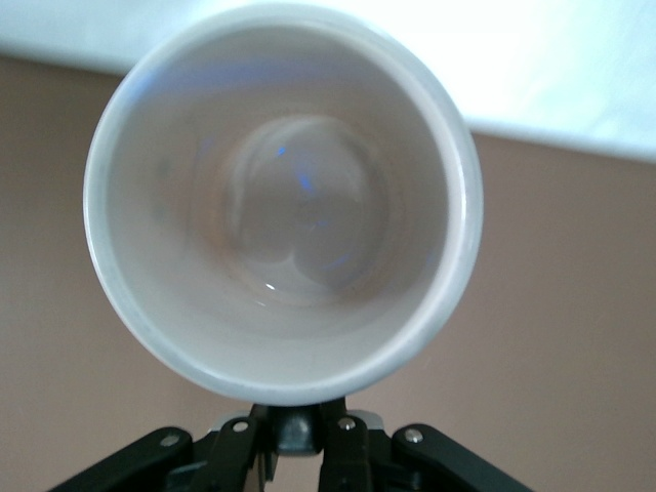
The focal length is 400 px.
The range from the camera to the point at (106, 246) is 0.09 m.
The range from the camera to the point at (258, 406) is 0.13 m.
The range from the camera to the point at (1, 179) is 0.24 m.
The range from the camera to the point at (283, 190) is 0.17 m.
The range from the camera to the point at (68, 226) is 0.24 m.
